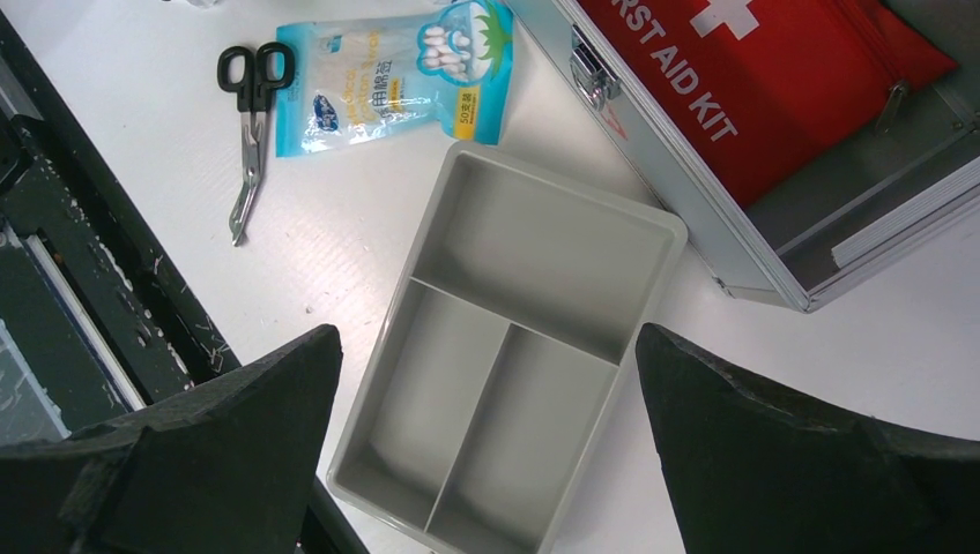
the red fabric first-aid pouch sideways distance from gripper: Right by 14.2 centimeters
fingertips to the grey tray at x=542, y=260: 16.7 centimeters
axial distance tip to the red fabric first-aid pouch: 15.5 centimeters
